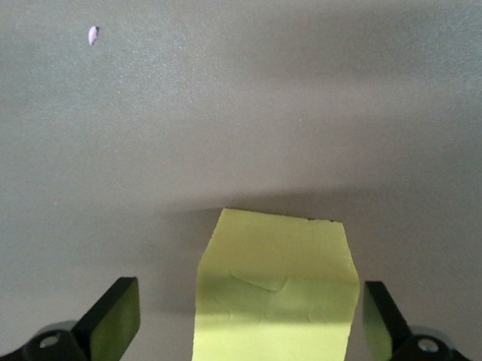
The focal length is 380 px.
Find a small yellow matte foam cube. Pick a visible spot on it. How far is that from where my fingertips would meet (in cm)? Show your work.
Where the fingertips would meet: pixel (251, 300), depth ≈ 16.4 cm
Small yellow matte foam cube: pixel (277, 292), depth ≈ 15.0 cm
Forward = object depth − fingertip depth = 15.0 − 16.4 = -1.4 cm
Right of the fingertips ≈ 1.1 cm
Down from the fingertips ≈ -0.9 cm
Distance = √(forward² + right² + down²) = √((-1.4)² + 1.1² + (-0.9)²) = 2.0 cm
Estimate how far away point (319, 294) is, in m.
0.149
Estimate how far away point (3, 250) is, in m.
0.213
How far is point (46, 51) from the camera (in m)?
0.186
